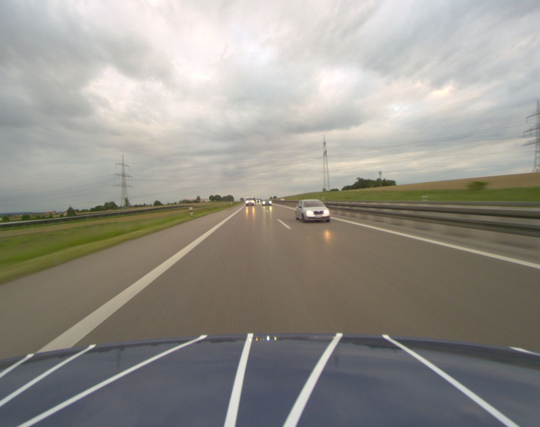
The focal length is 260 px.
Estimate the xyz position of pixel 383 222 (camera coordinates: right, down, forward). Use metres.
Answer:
(6.57, 0.50, 16.07)

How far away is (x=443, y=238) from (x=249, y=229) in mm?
8565

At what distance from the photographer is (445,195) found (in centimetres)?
3779

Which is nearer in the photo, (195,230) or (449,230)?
(449,230)

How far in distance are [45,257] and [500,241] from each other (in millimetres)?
15045

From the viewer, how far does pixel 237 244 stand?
984cm

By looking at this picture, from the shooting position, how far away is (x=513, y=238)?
758 cm

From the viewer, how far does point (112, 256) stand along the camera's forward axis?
26.5 feet

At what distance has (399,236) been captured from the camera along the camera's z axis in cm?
1054

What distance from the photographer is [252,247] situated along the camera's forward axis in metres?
9.10

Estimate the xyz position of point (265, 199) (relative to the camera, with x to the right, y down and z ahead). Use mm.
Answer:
(-1554, -3666, 65612)

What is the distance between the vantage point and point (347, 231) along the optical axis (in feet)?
40.9

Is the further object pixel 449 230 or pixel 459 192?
pixel 459 192

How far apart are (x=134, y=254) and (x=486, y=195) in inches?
1522

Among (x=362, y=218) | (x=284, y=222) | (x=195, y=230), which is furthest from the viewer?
(x=362, y=218)

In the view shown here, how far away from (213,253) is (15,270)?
5.15 metres

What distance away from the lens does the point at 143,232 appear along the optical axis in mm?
13955

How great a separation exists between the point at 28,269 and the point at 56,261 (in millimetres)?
984

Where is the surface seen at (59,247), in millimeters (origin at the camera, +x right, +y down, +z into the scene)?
(-7918, 1279, 9350)

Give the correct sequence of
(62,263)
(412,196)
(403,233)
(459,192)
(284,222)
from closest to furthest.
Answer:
(62,263), (403,233), (284,222), (459,192), (412,196)

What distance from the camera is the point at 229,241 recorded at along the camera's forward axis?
1074 cm

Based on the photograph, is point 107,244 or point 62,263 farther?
point 107,244

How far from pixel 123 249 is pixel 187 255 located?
2.98 m
